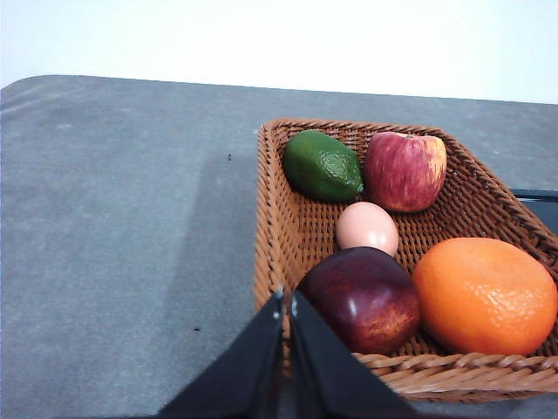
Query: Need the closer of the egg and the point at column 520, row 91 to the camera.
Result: The egg.
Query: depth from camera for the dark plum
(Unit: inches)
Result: 7.8 in.
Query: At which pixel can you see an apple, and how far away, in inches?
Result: column 405, row 171, 13.0 in
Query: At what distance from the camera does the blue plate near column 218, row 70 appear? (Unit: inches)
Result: No blue plate visible.
